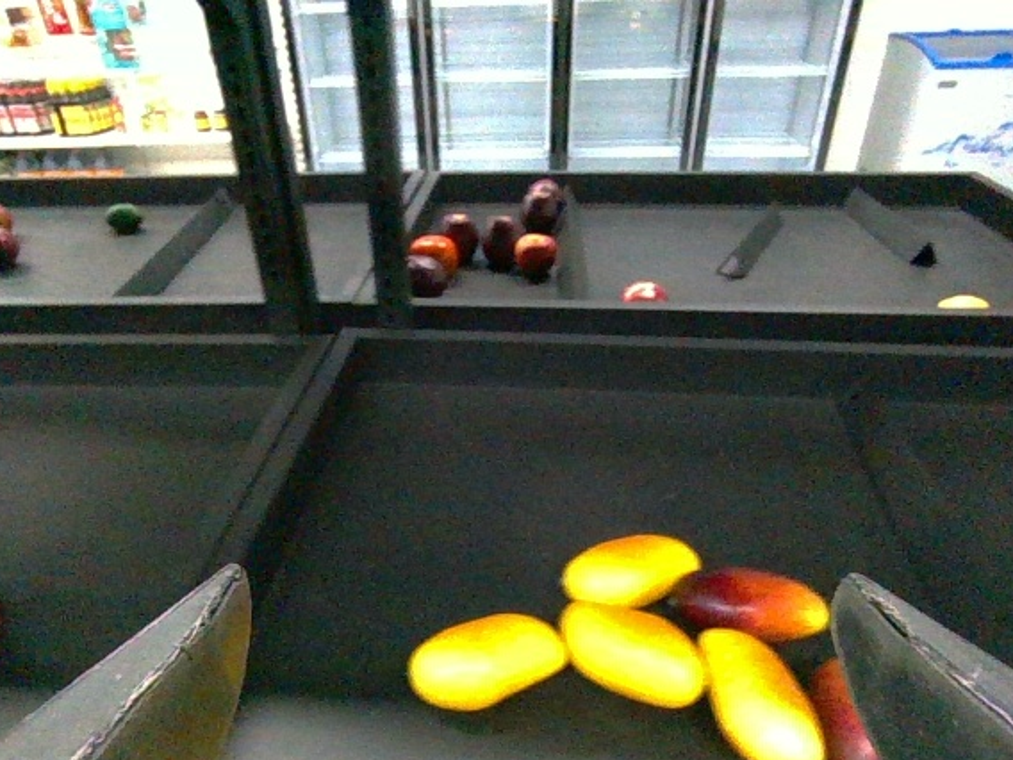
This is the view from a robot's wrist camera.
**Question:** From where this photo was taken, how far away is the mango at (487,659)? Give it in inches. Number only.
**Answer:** 21

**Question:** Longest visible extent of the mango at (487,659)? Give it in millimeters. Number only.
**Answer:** 121

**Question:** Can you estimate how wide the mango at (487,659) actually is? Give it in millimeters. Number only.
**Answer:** 65

